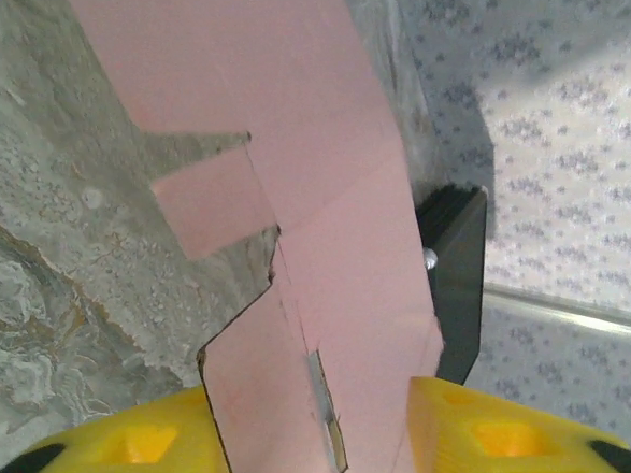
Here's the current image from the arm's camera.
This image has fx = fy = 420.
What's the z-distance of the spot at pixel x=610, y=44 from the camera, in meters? 0.403 m
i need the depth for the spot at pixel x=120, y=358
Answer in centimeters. 23.7 cm
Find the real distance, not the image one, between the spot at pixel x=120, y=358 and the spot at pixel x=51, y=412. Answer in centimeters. 4.1 cm
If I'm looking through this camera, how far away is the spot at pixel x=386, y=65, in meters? 0.426 m
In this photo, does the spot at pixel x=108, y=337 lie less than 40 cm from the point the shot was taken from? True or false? true
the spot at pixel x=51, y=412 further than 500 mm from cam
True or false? false
